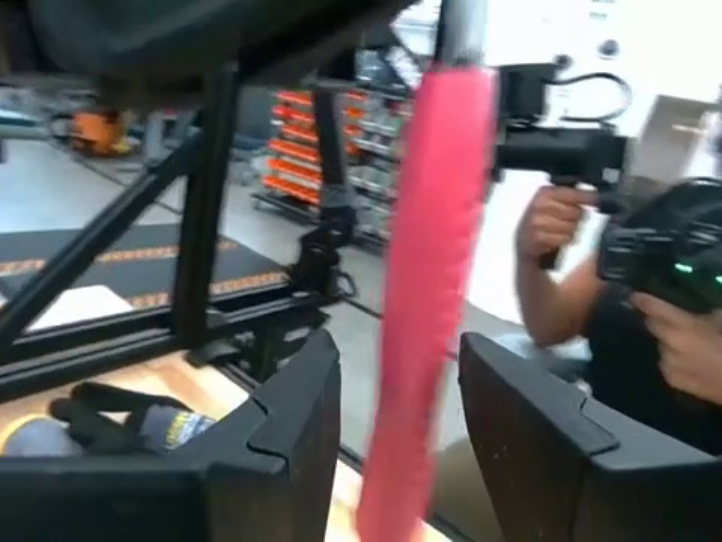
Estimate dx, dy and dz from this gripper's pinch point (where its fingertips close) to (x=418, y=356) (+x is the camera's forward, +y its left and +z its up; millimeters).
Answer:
(-11, -3, 3)

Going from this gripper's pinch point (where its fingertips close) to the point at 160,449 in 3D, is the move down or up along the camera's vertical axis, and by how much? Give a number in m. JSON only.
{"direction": "down", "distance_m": 0.112}

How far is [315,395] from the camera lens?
7.5cm

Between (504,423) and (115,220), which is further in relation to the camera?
(115,220)

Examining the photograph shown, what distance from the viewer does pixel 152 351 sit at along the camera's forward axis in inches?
19.50

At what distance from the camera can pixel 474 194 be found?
93 millimetres

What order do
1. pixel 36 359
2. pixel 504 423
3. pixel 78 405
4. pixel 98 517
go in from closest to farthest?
pixel 98 517 → pixel 504 423 → pixel 78 405 → pixel 36 359

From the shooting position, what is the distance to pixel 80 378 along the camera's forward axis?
17.12 inches

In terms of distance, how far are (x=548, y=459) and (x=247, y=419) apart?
4.2 centimetres

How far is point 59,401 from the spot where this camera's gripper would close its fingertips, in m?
0.357

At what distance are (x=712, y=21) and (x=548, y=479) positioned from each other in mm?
2763

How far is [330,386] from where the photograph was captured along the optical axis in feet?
0.283

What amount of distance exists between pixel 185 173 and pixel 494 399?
1.482ft

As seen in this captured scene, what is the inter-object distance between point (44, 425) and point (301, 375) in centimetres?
32.8

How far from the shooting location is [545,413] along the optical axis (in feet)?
0.230

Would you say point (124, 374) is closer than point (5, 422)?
No

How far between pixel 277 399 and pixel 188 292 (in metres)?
0.458

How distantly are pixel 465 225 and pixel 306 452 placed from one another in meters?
0.051

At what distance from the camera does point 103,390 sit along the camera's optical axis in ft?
1.280

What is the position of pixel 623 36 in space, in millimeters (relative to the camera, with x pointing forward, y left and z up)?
(2244, -1202, 1073)

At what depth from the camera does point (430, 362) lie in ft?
0.326

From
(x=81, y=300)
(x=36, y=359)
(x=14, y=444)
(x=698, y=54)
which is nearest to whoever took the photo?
(x=14, y=444)

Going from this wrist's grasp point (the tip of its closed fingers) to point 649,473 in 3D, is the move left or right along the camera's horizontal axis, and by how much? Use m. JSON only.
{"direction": "right", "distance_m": 0.021}

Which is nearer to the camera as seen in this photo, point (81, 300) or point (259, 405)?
point (259, 405)

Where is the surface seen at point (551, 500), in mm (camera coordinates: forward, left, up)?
(68, -27, -32)

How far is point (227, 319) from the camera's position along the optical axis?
564 mm

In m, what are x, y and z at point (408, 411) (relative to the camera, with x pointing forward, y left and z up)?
(0.102, -0.010, -0.030)
